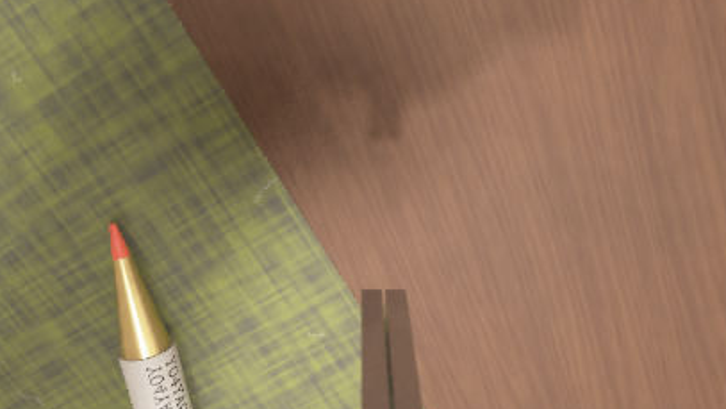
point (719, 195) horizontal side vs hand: right
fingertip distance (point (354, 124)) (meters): 0.082
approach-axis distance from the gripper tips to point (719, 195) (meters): 0.078
